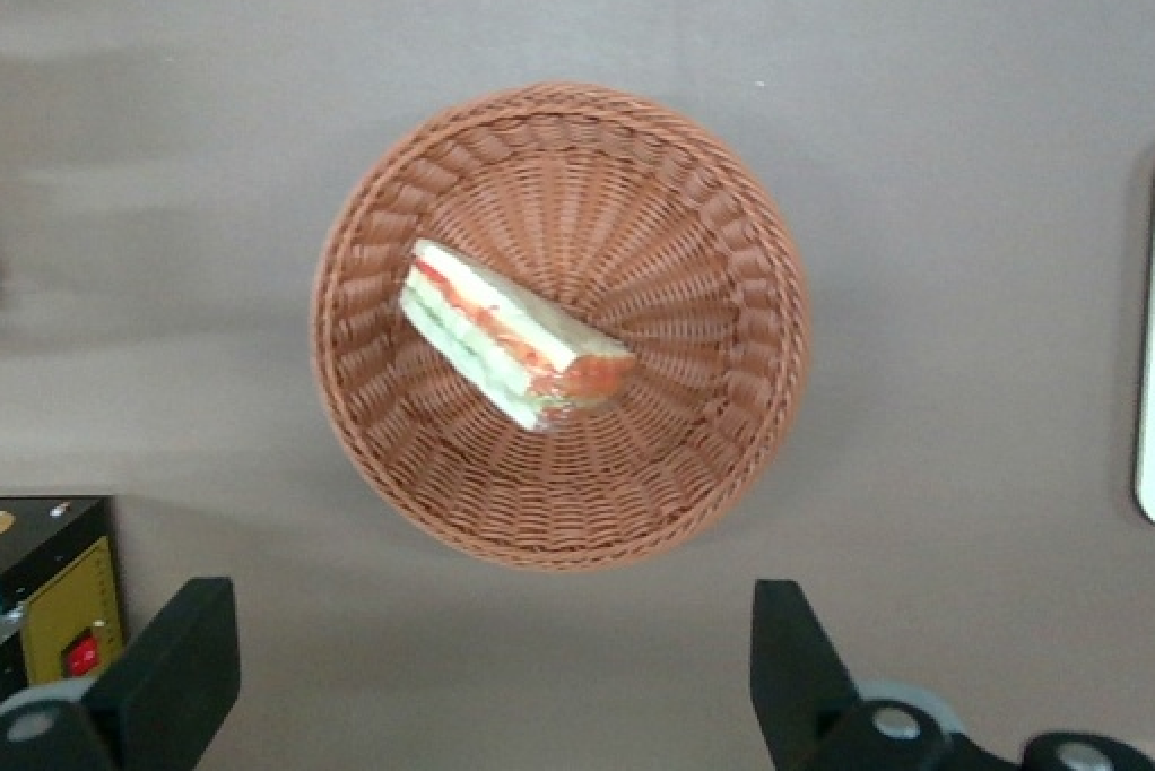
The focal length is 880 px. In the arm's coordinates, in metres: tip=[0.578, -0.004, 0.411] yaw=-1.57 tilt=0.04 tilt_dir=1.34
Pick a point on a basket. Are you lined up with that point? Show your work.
Basket: pixel (618, 245)
Spot straight below the gripper: (565, 312)
Gap right in the picture ≈ 0.031 m
Gap up in the picture ≈ 0.033 m
Picture right, in the arm's axes = (cos(yaw), sin(yaw)) = (cos(-1.57), sin(-1.57)) = (0.001, -1.000)
Picture up, in the arm's axes = (-sin(yaw), cos(yaw)) = (1.000, 0.001)
Move = gap right * picture right + gap up * picture up = 0.031 * (0.001, -1.000) + 0.033 * (1.000, 0.001) = (0.033, -0.031) m
New position = tip + move = (0.578, -0.004) + (0.033, -0.031) = (0.611, -0.035) m
Length of the move = sqrt(0.033^2 + (-0.031)^2) = 0.045 m
Lined up (within 0.02 m)? 0.045 >= 0.02, so no
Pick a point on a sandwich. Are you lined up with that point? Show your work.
Sandwich: pixel (511, 333)
Spot straight below the gripper: (565, 312)
Gap right in the picture ≈ -0.027 m
Gap up in the picture ≈ -0.006 m
Picture right, in the arm's axes = (cos(yaw), sin(yaw)) = (cos(-1.57), sin(-1.57)) = (0.001, -1.000)
Picture up, in the arm's axes = (-sin(yaw), cos(yaw)) = (1.000, 0.001)
Move = gap right * picture right + gap up * picture up = -0.027 * (0.001, -1.000) + (-0.006) * (1.000, 0.001) = (-0.006, 0.027) m
New position = tip + move = (0.578, -0.004) + (-0.006, 0.027) = (0.572, 0.023) m
Length of the move = sqrt((-0.006)^2 + 0.027^2) = 0.028 m
Lined up (within 0.02 m)? 0.028 >= 0.02, so no
